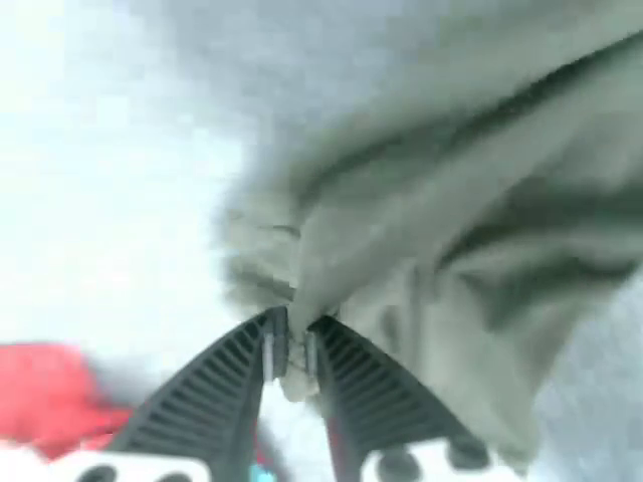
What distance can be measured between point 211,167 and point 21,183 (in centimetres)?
8.0

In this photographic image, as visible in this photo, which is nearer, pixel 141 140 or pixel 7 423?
pixel 141 140

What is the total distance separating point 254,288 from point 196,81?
0.295ft

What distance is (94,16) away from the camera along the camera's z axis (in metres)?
0.161

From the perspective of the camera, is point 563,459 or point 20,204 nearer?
point 20,204

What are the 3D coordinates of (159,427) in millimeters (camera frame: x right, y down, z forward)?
(-30, 35, 85)

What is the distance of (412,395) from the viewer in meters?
0.095

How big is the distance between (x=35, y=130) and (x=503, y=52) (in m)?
0.178

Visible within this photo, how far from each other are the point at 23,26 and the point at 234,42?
76 mm

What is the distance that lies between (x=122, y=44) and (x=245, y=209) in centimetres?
7.5

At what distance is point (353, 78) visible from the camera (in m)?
0.168

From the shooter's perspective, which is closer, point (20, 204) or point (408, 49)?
point (408, 49)

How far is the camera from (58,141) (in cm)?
18.1

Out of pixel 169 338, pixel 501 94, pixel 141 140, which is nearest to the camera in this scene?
pixel 501 94

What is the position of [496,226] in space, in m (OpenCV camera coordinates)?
(0.068, -0.006, 0.174)

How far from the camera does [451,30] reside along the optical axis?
0.529ft

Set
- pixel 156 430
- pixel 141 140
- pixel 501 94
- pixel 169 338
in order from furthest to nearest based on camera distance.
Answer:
pixel 169 338 → pixel 141 140 → pixel 501 94 → pixel 156 430

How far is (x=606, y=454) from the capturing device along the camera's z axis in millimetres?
228

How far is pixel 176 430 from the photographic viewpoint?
0.279ft

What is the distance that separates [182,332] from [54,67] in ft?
0.401

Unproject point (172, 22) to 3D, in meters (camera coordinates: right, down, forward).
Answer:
(-0.052, -0.078, 0.162)

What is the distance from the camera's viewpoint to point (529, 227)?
17.2 centimetres

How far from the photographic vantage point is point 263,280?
0.667 feet
